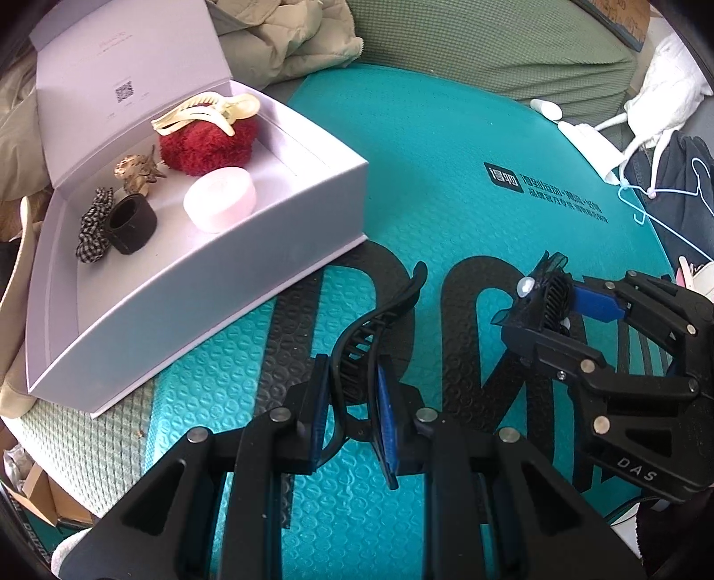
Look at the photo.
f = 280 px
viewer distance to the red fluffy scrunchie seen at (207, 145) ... 0.187 m.
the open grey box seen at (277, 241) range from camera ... 0.140 m.
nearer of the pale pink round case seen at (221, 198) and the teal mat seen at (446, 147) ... The pale pink round case.
